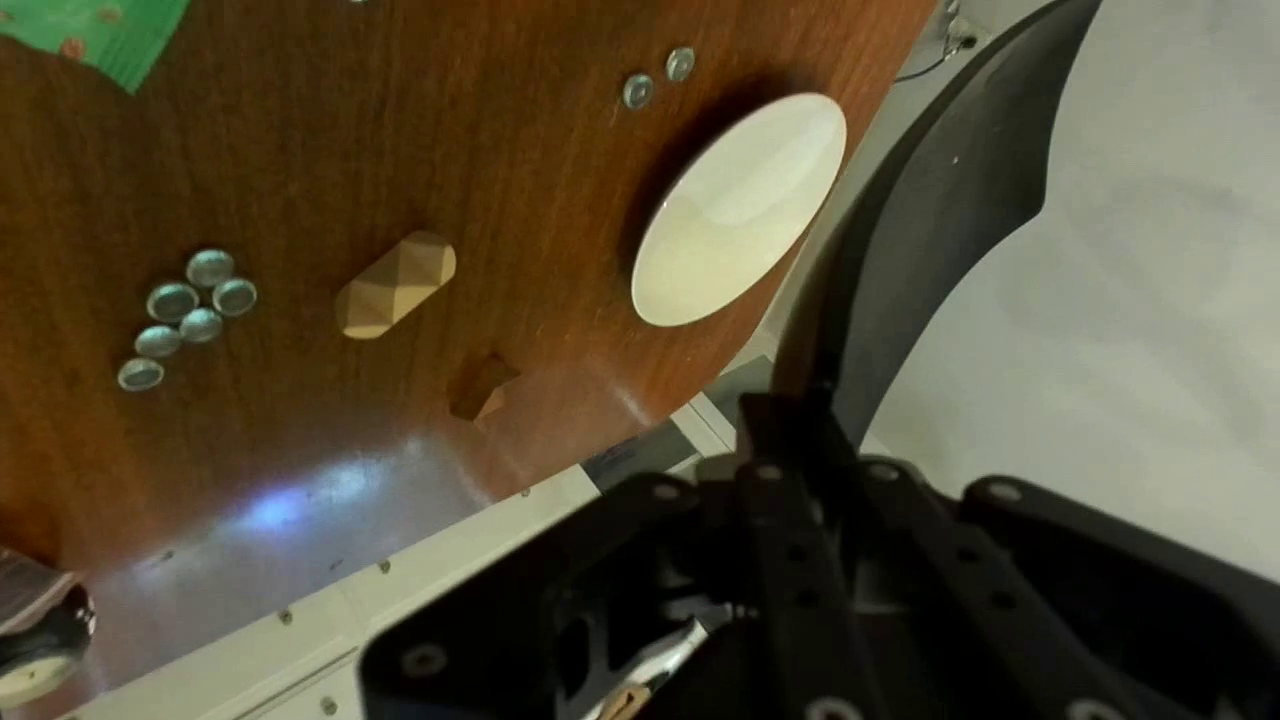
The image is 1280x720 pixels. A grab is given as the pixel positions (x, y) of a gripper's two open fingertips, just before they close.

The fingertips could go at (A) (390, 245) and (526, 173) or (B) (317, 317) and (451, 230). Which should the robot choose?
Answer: B

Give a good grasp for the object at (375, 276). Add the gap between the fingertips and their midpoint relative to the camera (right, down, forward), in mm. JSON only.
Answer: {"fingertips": [[333, 329], [449, 225]], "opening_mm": 89, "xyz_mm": [-144, -48, 415]}

